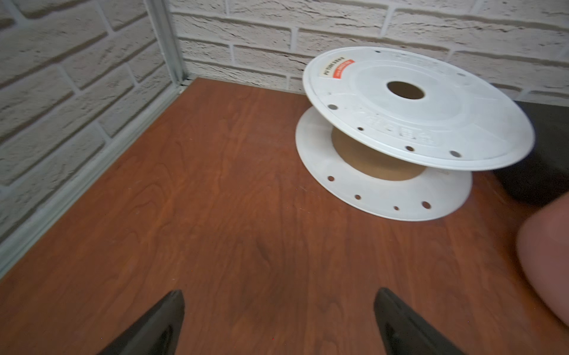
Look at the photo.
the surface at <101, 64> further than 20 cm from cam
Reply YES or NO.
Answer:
YES
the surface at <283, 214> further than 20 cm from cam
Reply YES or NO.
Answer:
YES
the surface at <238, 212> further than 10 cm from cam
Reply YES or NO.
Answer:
YES
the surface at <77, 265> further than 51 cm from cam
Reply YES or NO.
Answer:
NO
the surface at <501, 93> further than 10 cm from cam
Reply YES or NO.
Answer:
YES
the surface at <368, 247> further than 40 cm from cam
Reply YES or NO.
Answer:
NO
